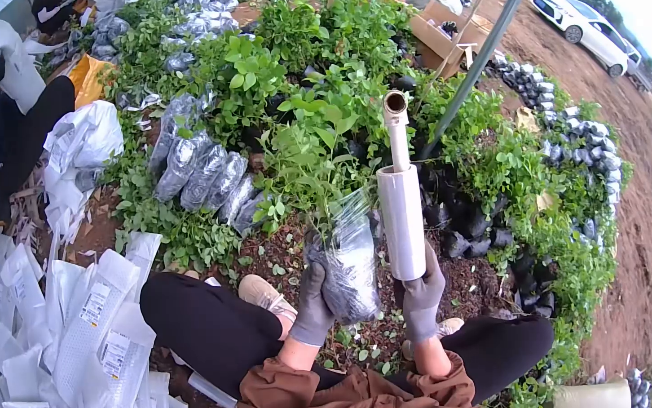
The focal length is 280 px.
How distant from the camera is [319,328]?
388 mm

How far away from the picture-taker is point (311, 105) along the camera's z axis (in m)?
0.624

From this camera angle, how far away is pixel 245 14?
135.7 cm

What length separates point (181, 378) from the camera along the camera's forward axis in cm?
58.6

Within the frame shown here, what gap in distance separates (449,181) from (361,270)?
65.9 cm

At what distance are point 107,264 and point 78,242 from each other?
0.940 ft

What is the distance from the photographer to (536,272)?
908 millimetres

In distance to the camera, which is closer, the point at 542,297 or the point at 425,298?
the point at 425,298

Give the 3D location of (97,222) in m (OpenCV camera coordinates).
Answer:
(-0.803, 0.053, 0.722)

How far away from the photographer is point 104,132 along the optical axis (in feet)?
2.479

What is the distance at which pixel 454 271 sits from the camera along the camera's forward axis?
878mm

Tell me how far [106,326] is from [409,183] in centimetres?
74.9

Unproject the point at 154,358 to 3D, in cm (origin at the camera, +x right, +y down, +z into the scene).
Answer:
(-50.3, 44.4, 59.7)

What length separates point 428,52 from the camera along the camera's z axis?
1504 millimetres

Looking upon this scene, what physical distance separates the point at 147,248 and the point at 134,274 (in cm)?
10.4

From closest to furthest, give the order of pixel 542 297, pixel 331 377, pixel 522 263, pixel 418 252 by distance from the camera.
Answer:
pixel 418 252, pixel 331 377, pixel 542 297, pixel 522 263

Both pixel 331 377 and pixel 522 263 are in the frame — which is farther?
pixel 522 263

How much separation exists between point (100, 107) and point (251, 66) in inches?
24.88

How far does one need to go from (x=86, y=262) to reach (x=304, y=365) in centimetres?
84.1

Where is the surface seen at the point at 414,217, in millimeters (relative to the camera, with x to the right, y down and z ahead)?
(113, 17, 341)

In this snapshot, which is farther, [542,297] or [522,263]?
[522,263]

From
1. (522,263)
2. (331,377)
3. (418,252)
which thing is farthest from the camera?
(522,263)

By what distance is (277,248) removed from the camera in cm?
80.9
